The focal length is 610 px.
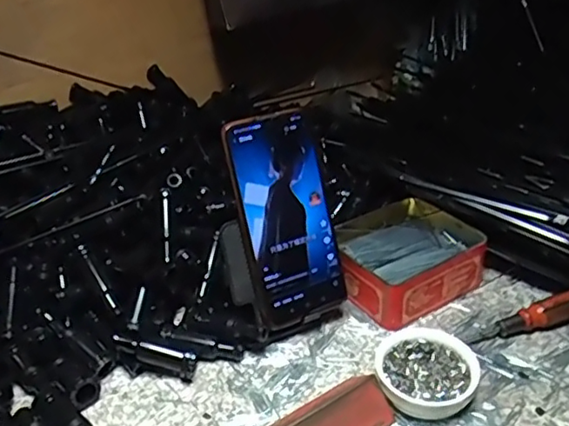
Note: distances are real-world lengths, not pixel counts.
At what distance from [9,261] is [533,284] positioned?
463mm

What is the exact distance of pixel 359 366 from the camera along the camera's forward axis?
0.480 metres

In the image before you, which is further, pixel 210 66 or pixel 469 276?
pixel 210 66

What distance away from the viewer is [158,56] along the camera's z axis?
695 mm

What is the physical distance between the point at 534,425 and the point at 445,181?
0.239 meters

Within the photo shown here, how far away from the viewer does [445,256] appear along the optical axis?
54.3 cm

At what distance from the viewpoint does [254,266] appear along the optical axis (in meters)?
0.480

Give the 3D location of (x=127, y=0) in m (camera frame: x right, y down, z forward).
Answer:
(-0.169, -0.229, 0.654)

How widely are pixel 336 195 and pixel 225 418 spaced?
265mm

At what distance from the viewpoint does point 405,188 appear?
1.925 ft

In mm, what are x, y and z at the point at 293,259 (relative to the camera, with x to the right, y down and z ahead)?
(7, 38, 495)

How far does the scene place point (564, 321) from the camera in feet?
1.686

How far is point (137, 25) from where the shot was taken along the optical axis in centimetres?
67.0

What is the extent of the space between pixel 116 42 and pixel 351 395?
1.496 feet

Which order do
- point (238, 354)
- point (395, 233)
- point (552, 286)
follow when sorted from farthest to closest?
point (395, 233) → point (552, 286) → point (238, 354)

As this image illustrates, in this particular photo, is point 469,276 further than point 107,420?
Yes

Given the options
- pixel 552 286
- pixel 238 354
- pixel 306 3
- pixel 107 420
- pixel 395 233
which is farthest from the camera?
pixel 306 3

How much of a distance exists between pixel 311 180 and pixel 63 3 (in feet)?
1.093

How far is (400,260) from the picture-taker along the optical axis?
0.555 m

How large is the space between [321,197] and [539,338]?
0.215 m

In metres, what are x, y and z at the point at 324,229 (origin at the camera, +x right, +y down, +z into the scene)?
(0.034, 0.013, 0.506)

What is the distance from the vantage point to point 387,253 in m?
0.571

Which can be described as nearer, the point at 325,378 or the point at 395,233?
the point at 325,378
